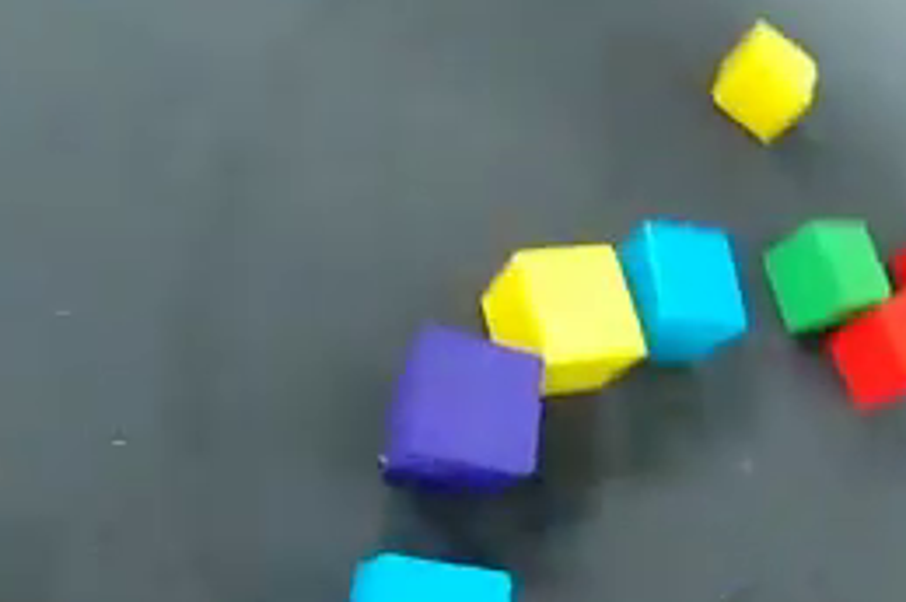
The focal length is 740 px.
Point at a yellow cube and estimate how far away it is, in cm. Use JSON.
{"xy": [554, 306], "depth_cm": 18.2}
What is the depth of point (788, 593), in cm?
21.1
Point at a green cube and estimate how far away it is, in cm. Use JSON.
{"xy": [827, 274], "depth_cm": 22.3}
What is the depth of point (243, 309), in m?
0.191
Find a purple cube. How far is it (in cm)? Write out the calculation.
Position in the image: (470, 393)
Edge pixels: (396, 402), (539, 420)
Span in the image = √((539 - 396)² + (420 - 402)²) = 144 px
Actual span ≈ 3.3 cm
Distance from the camera = focal length × actual span / span in the image = 740 × 3.3 / 144 = 17.0 cm
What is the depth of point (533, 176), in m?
0.231
